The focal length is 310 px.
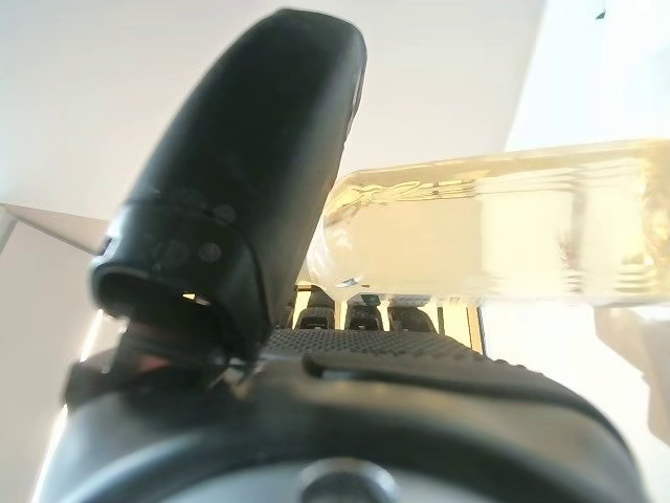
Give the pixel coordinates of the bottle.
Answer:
[503, 232]

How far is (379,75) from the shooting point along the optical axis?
0.917 ft
